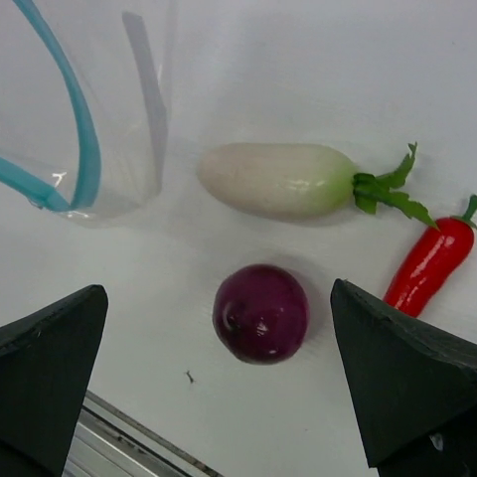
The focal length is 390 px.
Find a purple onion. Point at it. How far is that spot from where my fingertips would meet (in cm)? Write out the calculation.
Where the fingertips would meet: pixel (217, 292), depth ≈ 14.9 cm
Purple onion: pixel (259, 313), depth ≈ 27.7 cm
Forward = object depth - fingertip depth = 27.7 - 14.9 = 12.8 cm
Right of the fingertips ≈ 2.5 cm
Down from the fingertips ≈ 3.2 cm
Distance = √(forward² + right² + down²) = √(12.8² + 2.5² + 3.2²) = 13.4 cm
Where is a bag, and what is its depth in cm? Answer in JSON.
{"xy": [111, 110], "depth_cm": 41.3}
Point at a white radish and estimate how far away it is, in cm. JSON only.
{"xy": [279, 179], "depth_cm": 28.1}
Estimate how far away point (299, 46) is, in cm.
32.8
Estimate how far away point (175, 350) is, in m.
0.377
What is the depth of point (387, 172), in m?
0.297
